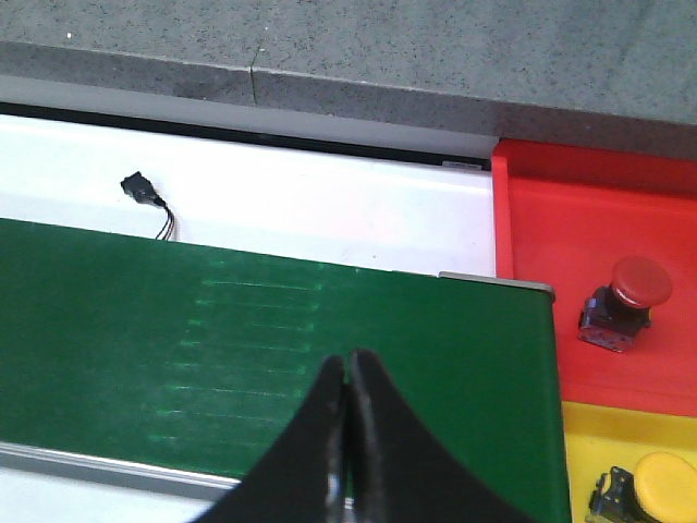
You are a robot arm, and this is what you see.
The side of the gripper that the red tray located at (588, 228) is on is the right.
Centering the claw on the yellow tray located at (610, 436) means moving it 7.0 in right and 6.9 in down.
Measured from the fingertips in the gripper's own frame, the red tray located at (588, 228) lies 8.4 in right, 3.1 in down and 13.8 in forward.
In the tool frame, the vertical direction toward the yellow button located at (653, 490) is down.
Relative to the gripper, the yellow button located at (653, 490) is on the right.
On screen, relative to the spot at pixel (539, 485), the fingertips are higher.
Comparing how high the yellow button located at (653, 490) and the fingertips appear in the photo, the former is lower.
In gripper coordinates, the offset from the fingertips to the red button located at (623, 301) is 7.3 in right, 3.4 in down and 8.8 in forward.
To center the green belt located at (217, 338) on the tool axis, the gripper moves 3.2 in left and 3.9 in down.
